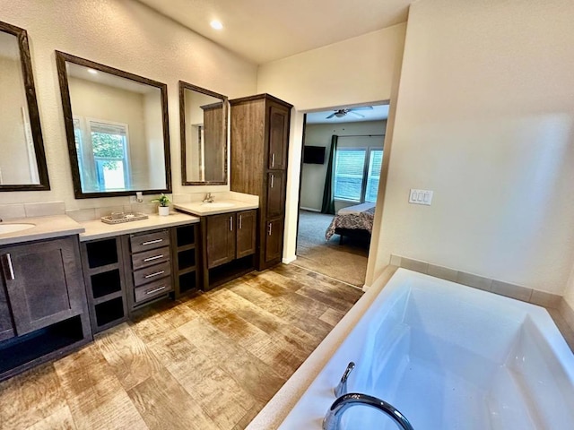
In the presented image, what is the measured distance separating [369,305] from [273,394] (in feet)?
2.67

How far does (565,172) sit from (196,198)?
3214 mm

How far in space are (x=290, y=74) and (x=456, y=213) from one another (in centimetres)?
248

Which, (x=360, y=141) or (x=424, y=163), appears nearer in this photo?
(x=424, y=163)

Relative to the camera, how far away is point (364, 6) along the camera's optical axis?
1.98 metres

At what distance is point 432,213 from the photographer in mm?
1979

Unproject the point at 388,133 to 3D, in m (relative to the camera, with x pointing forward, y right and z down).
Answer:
(2.29, 0.99, -0.80)

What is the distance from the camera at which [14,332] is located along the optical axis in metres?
1.44

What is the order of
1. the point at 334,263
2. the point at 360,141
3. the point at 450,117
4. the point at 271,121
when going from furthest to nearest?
the point at 360,141, the point at 334,263, the point at 271,121, the point at 450,117

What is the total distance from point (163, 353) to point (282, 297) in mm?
1163

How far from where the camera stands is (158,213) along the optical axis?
2.47 m

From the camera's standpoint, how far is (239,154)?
3039mm

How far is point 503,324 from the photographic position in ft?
4.83

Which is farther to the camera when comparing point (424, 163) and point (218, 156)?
point (218, 156)

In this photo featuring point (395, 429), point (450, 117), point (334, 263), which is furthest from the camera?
point (334, 263)

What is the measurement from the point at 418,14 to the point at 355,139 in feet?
15.6

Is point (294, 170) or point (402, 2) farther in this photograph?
point (294, 170)

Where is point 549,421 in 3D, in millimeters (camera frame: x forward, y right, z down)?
(1006, 1121, 884)

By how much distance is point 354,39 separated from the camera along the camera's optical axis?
8.07 feet

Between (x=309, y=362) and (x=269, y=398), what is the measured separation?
1.74 feet

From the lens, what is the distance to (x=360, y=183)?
6.63 m

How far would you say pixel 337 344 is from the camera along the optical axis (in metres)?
1.22

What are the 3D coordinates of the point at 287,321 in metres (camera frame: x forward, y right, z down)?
(2.12, 0.00, 0.96)
